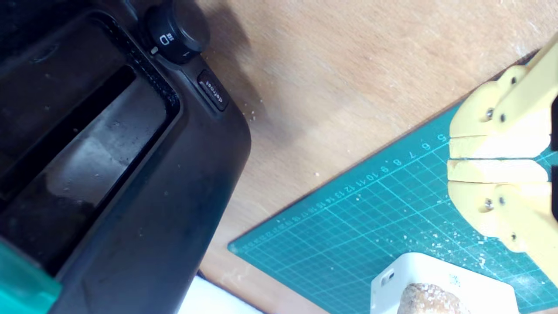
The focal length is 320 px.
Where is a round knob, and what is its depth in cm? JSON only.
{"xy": [177, 23], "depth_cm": 18.7}
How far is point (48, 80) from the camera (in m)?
0.14
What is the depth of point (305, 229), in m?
0.40
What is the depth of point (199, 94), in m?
0.22
